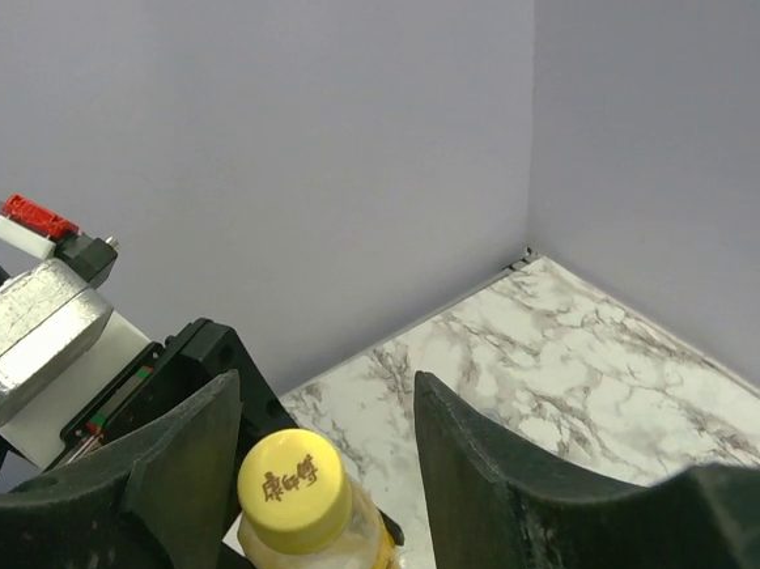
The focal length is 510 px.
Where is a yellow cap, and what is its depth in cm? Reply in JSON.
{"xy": [293, 484], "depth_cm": 14.0}
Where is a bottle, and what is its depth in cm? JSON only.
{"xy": [310, 533], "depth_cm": 13.8}
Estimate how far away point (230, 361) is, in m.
0.202
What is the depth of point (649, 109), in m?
0.614
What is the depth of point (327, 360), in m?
0.858
